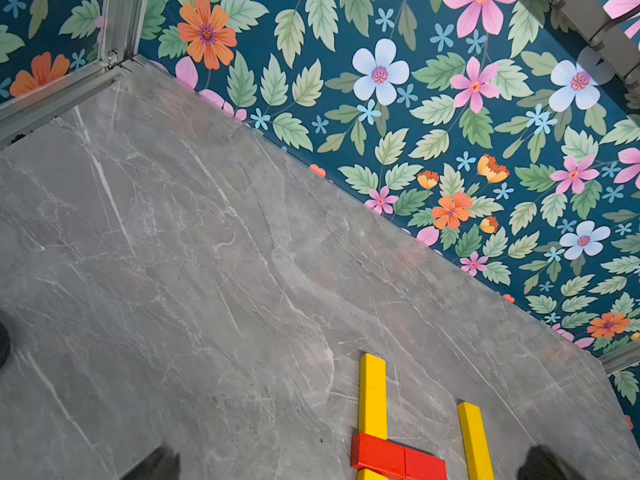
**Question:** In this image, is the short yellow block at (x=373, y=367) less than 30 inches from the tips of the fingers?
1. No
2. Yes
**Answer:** 2

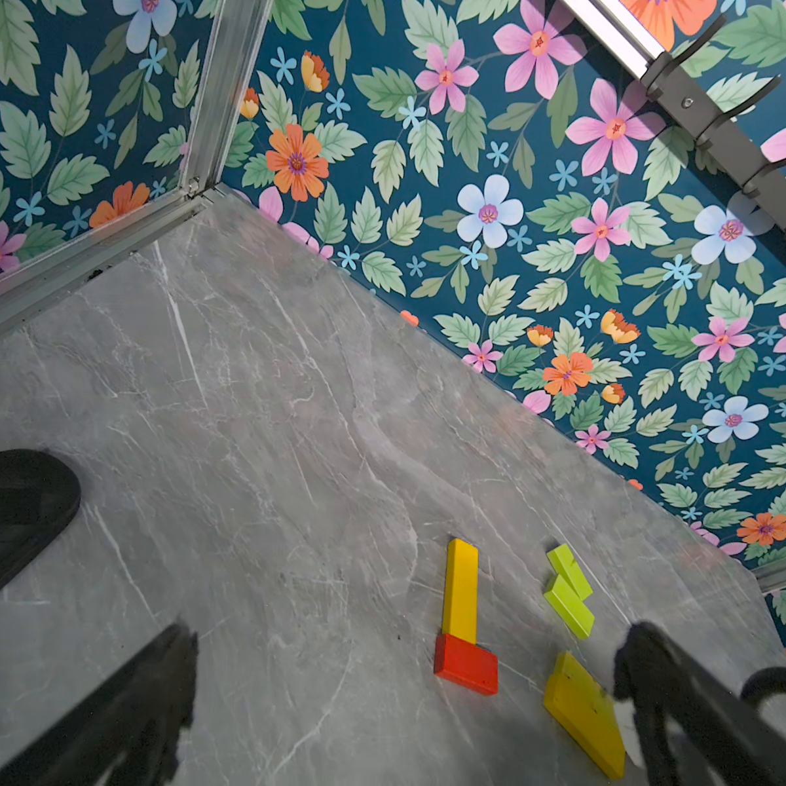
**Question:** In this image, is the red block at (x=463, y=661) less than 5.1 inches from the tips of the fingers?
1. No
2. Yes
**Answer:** 1

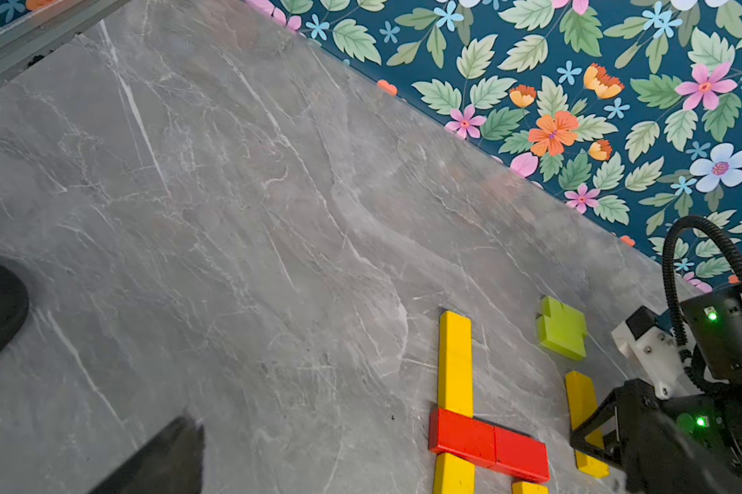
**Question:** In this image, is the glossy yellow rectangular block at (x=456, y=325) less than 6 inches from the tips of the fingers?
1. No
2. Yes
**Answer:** 1

